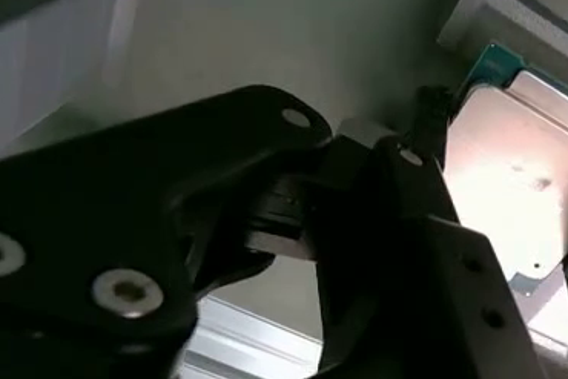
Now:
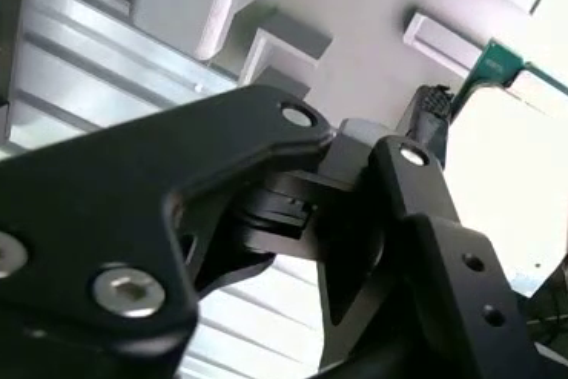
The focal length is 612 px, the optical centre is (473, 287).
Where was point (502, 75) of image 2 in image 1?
moved
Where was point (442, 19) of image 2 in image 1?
hidden
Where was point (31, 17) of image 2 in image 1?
out of view
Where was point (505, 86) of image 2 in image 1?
moved
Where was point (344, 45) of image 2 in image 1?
hidden
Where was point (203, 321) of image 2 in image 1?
out of view
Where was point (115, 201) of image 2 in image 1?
on the gripper
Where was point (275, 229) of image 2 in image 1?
on the gripper
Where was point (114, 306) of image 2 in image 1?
on the gripper
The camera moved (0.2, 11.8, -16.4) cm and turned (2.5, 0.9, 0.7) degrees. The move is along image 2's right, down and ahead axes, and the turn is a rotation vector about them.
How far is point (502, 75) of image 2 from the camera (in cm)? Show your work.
In image 1: it moved, so can't triangulate
Estimated depth ≈ 13.4 cm
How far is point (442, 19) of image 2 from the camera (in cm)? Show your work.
In image 1: hidden, so can't triangulate
Estimated depth ≈ 33.2 cm
